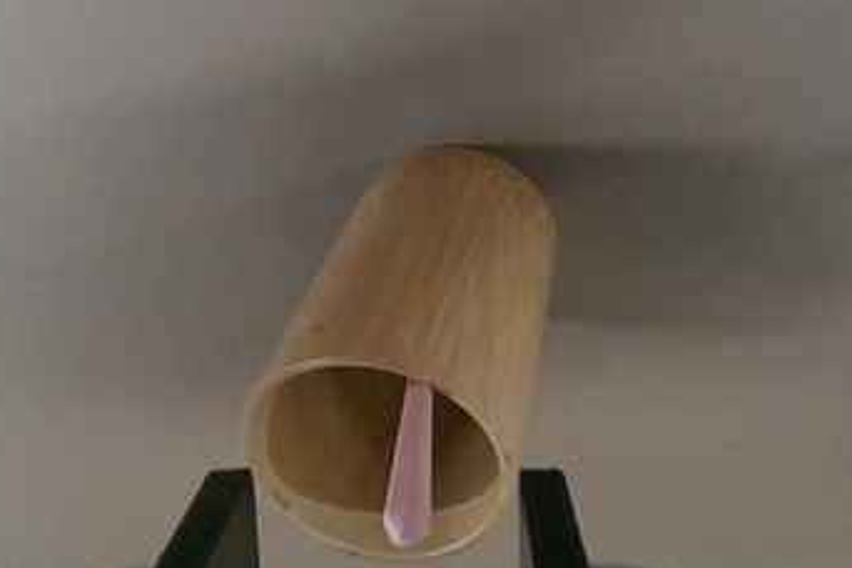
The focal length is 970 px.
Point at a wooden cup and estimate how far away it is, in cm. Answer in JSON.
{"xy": [429, 292], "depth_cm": 29.0}
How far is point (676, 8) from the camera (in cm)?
32.3
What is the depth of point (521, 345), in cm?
30.9
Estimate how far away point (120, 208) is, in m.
0.414
